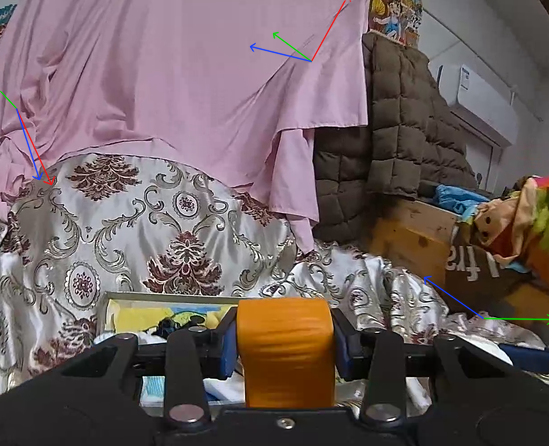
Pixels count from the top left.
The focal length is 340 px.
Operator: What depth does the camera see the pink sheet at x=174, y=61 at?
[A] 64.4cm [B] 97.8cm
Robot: B
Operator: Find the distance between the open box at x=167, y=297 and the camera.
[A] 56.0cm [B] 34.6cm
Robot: A
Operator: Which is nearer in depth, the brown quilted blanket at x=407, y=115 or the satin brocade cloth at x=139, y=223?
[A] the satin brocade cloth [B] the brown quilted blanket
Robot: A
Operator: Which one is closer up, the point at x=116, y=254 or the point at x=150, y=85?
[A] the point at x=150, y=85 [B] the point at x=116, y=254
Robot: B
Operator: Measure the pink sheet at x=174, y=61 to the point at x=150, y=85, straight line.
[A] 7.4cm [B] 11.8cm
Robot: B
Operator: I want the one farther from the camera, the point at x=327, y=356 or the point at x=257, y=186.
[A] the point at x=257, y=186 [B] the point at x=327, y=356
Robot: A
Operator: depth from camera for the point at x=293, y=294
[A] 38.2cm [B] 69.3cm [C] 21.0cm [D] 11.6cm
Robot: B
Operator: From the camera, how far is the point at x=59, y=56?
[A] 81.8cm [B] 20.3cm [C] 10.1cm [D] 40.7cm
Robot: A
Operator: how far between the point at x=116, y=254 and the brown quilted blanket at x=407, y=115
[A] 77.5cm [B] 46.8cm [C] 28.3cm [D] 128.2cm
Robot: A
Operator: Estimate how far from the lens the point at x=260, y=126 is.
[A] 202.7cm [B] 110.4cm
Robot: B
